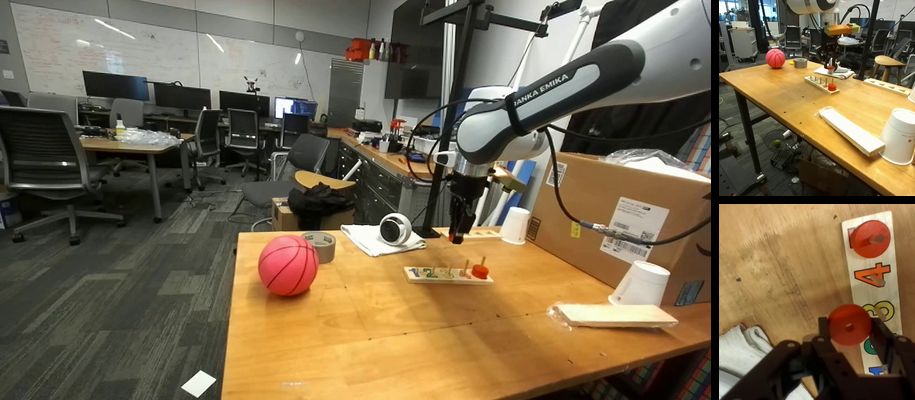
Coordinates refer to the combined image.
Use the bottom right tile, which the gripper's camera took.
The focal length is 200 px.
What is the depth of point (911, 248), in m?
0.23
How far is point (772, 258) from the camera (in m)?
0.25
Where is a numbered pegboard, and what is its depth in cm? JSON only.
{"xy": [873, 294], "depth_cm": 24.9}
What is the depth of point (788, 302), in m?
0.26
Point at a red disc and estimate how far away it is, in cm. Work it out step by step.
Location: (849, 317)
Edges: (847, 304), (852, 345)
Apparent size = sqrt((852 - 847)^2 + (345 - 304)^2) = 41 px
True size: about 3.4 cm
Depth = focal length * true size / apparent size = 200 * 3.4 / 41 = 16.6 cm
